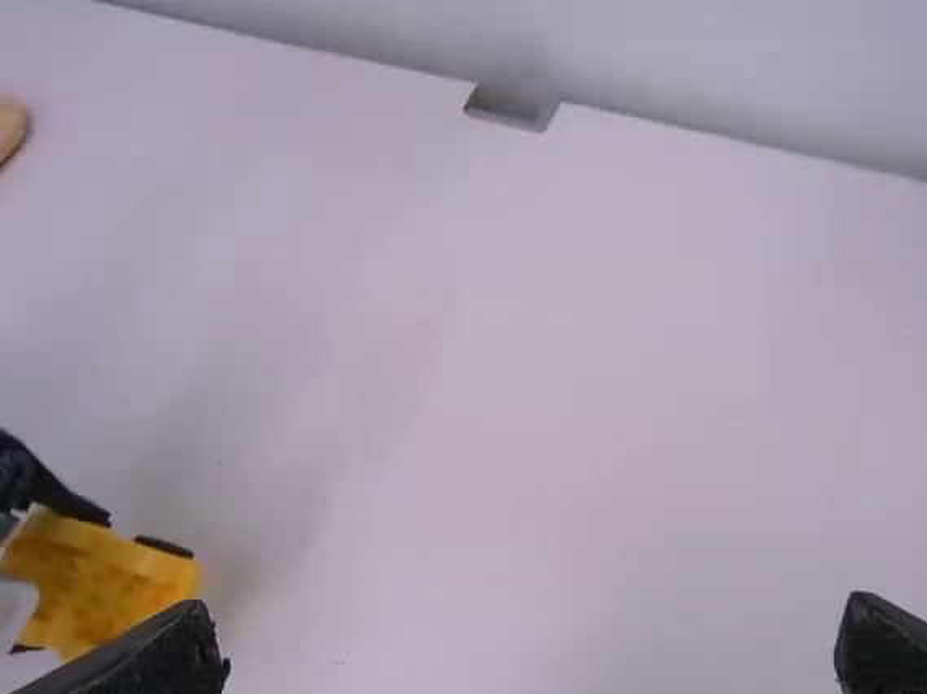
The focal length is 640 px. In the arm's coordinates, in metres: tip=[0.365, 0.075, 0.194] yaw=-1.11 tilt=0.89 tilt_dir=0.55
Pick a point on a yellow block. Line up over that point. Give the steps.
Yellow block: pixel (103, 582)
Going straight down, the gripper lands at: (584, 675)
Error right in the picture ≈ -0.212 m
Error up in the picture ≈ 0.038 m
Picture right, in the arm's axes = (cos(yaw), sin(yaw)) = (cos(-1.11), sin(-1.11)) = (0.445, -0.896)
Picture up, in the arm's axes = (-sin(yaw), cos(yaw)) = (0.896, 0.445)
Move = error right × picture right + error up × picture up = -0.212 × (0.445, -0.896) + 0.038 × (0.896, 0.445) = (-0.060, 0.207) m
Target = tip + move = (0.365, 0.075) + (-0.060, 0.207) = (0.305, 0.282) m
Distance to move = √((-0.060)² + 0.207²) = 0.216 m
Already lined up (within 0.02 m)? 0.216 ≥ 0.02, so no
